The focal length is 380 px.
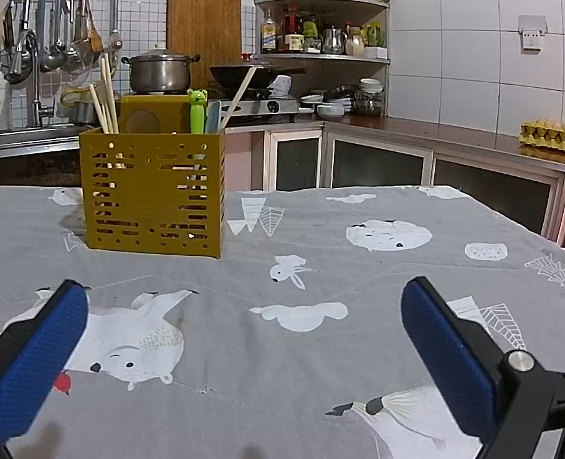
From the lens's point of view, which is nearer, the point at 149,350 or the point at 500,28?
the point at 149,350

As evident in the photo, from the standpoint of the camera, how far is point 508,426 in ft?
0.176

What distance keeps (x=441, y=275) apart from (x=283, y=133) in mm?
1252

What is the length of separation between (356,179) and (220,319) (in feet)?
4.641

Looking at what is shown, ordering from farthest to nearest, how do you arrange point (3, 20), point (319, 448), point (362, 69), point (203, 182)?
point (362, 69), point (3, 20), point (203, 182), point (319, 448)

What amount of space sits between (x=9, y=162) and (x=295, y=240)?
1.007 m

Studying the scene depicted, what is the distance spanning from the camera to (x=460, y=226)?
503 millimetres

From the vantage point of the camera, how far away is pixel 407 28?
1784 mm

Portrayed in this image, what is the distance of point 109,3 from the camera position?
1371 mm

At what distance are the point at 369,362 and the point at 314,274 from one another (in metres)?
0.131

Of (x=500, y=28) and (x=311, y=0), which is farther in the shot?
(x=311, y=0)

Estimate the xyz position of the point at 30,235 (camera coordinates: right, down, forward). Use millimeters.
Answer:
(-300, 18, 391)

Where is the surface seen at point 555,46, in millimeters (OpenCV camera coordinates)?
(1240, -726, 1232)

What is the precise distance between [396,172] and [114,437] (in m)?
1.427

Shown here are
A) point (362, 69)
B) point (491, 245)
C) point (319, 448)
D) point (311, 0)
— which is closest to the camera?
point (319, 448)

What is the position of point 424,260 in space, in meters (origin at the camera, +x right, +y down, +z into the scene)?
(0.157, 0.038, 0.405)

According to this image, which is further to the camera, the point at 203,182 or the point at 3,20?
the point at 3,20

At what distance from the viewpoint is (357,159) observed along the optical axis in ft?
5.221

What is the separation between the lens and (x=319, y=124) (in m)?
1.642

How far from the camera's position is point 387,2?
71.42 inches

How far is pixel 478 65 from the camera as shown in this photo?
1.562m

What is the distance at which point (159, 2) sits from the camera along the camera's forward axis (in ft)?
4.997

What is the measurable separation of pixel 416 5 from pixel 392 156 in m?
0.955
